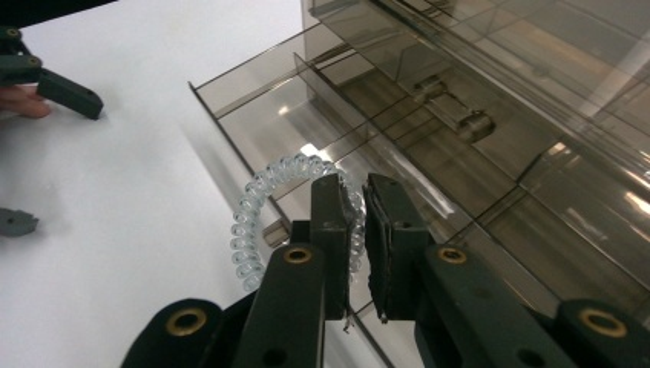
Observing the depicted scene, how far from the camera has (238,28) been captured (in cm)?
31.3

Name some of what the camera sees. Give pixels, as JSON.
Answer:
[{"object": "clear spiral hair tie", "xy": [250, 223]}]

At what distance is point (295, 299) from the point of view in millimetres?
60

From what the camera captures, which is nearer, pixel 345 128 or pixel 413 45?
pixel 413 45

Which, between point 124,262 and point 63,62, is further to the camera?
point 63,62

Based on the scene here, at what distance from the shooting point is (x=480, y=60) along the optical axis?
0.394ft

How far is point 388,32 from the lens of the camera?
0.148 metres

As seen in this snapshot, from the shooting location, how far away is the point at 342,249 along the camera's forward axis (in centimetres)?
7.7

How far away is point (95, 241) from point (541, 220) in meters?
0.271

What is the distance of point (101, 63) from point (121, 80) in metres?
0.034

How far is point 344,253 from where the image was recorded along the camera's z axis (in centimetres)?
7.8

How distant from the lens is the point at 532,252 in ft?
0.624

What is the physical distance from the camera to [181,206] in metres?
0.212

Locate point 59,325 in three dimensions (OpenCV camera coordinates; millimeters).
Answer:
(-141, 76, 176)

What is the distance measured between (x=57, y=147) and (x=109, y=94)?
0.193 ft

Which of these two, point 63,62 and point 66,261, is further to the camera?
point 63,62

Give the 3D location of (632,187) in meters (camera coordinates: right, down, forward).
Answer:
(0.089, 0.001, 0.096)
